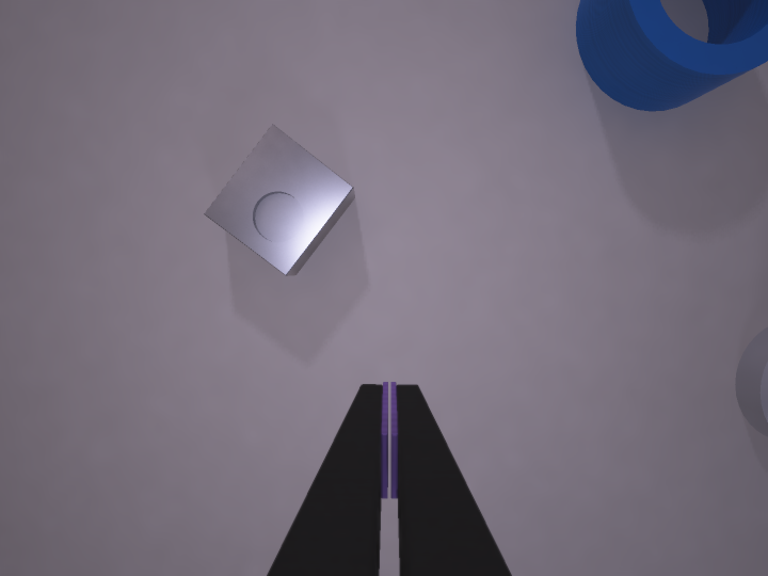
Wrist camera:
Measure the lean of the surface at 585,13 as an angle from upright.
around 0°
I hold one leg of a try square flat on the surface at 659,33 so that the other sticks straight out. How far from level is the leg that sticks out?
around 90°
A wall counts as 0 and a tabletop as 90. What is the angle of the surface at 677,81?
around 0°
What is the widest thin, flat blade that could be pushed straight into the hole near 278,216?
around 2.9 centimetres
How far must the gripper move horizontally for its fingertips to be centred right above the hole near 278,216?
around 9.1 centimetres
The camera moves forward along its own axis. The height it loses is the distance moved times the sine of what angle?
around 86°
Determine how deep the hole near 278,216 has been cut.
around 0.5 centimetres
